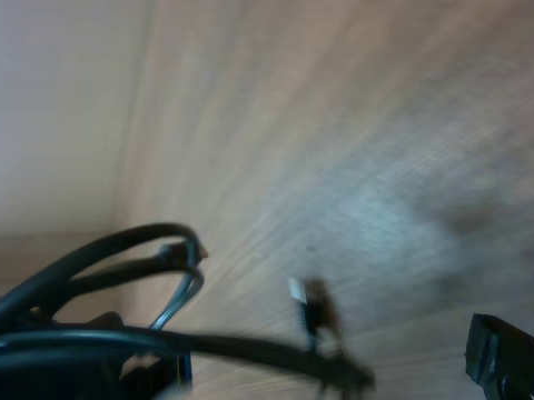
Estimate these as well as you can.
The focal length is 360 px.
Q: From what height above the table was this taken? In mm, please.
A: 123 mm
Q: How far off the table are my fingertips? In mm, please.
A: 70 mm
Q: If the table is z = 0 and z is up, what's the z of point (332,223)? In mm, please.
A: 0 mm
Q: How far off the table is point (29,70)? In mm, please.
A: 148 mm
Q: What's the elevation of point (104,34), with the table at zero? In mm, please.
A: 58 mm
